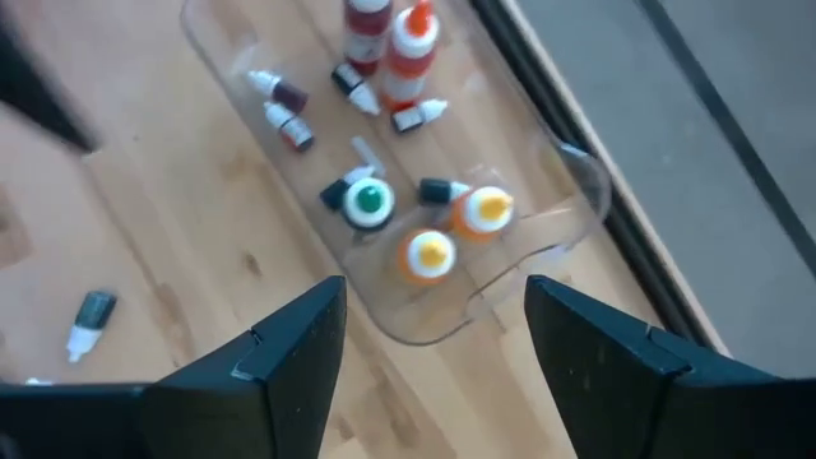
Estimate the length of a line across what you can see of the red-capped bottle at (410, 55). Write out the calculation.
Actual size: about 3.2 cm
Endpoints: (386, 50), (432, 60)
Apparent size = sqrt((432 - 386)^2 + (60 - 50)^2) = 47 px
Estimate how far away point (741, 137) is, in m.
1.433
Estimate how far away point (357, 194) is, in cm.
24.0
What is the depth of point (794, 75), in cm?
149.4
